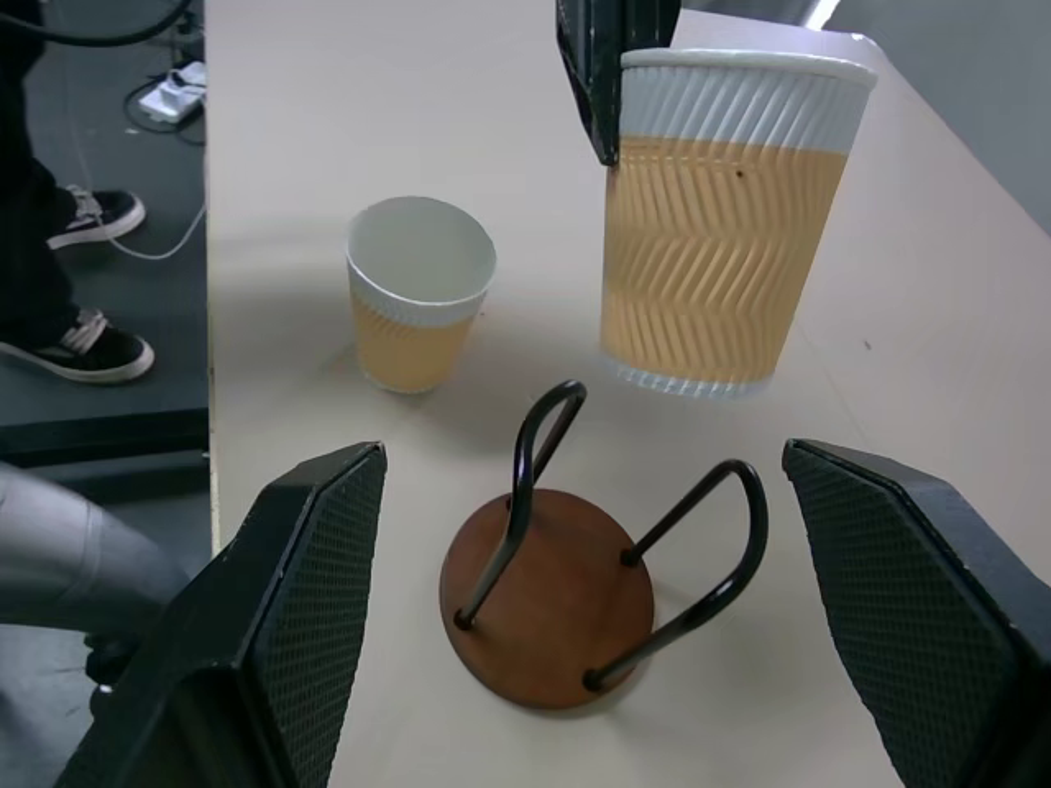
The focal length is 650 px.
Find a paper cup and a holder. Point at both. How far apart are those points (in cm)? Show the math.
Paper cup: at (421, 258), depth ≈ 34.1 cm
Holder: at (549, 624), depth ≈ 30.0 cm
Gap in the image plane ≈ 19.0 cm
Depth gap = 34.1 - 30.0 = 4.1 cm
Total distance = √(gap in the image plane² + depth gap²) = √(19.0² + 4.1²) = 19.4 cm
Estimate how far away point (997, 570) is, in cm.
6.5
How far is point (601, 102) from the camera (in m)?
0.173
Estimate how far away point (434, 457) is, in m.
0.346
